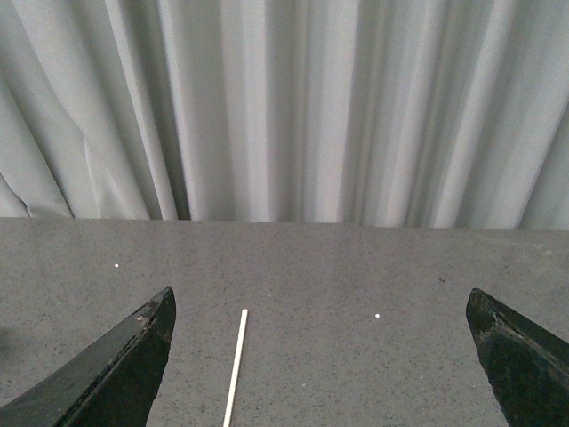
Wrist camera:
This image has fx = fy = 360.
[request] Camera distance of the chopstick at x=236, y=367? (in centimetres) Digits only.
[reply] 40.7
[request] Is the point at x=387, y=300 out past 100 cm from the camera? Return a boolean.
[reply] false
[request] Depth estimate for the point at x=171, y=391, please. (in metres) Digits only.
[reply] 0.384
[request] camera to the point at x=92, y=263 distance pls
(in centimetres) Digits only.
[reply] 57.1
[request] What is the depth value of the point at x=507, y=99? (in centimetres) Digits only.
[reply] 59.8
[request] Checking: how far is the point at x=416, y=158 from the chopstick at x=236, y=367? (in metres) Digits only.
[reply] 0.455
